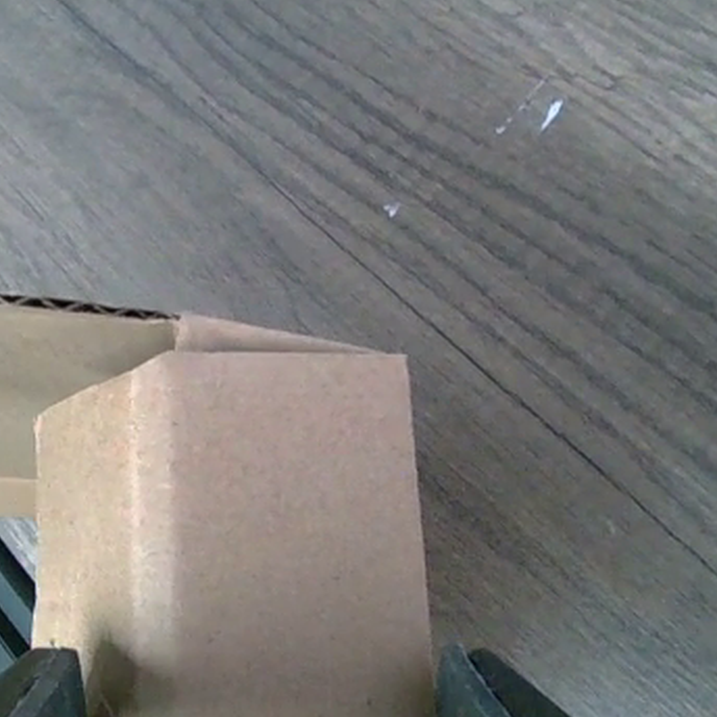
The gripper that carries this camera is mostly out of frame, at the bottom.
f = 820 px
Next target the box at <215, 472>: what gripper-frame move gets the fingertips there? Answer in a sentence.
=> Seen from the gripper's frame, the fingertips reach the box at <215, 472> by moving 0.5 centimeters to the left, 2.6 centimeters up and 0.8 centimeters forward.
